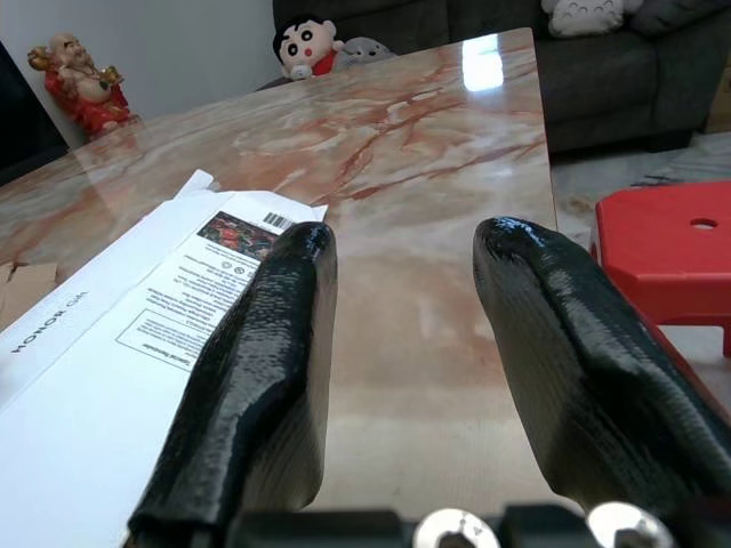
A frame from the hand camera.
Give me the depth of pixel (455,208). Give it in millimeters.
273 millimeters.
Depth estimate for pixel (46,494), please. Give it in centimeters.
14 centimeters.
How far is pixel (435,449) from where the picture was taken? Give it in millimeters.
145 millimeters.
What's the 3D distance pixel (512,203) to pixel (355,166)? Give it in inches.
6 inches.
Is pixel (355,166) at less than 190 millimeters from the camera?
No.
